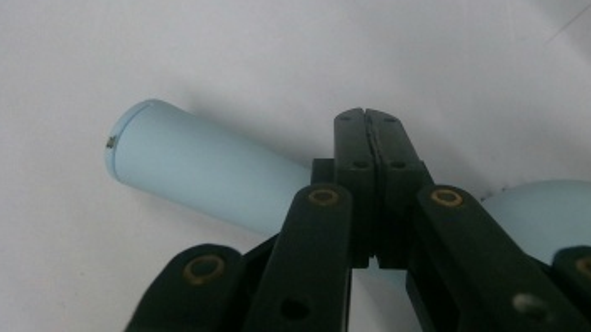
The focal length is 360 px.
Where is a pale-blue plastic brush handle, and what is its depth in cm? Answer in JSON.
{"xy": [174, 155], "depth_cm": 12.4}
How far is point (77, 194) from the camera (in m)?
0.142
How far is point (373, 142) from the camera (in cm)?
9.0
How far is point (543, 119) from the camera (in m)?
0.129
